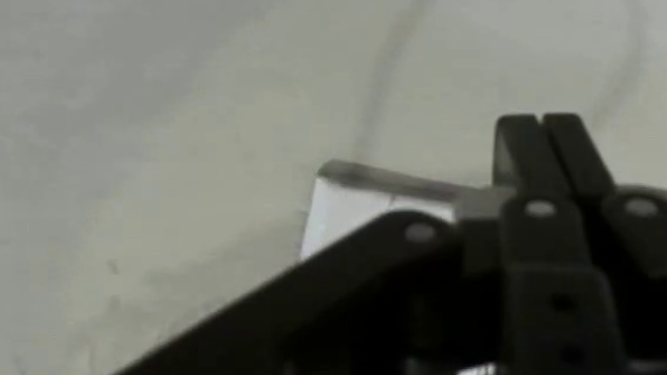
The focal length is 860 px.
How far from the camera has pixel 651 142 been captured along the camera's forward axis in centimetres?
26.7

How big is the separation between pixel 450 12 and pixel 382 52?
26 millimetres

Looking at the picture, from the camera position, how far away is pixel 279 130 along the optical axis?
0.850ft

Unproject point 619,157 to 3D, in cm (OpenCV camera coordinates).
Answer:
(9.0, -0.9, 26.5)

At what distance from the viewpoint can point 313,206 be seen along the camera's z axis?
255mm

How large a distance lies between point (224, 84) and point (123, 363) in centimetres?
8.4

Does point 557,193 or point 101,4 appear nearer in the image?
point 557,193

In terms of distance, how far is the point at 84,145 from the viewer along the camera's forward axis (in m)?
0.26

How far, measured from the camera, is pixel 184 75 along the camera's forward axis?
25.9 cm

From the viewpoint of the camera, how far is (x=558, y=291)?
0.10m

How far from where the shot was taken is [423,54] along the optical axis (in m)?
0.26

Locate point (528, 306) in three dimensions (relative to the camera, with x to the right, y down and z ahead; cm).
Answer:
(2.2, 1.3, 9.8)

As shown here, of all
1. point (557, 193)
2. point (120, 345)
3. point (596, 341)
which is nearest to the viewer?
point (596, 341)

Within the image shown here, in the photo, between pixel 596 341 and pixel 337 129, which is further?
pixel 337 129

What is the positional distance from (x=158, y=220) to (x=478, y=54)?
10.9 cm

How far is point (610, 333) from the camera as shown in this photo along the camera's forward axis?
0.09 metres
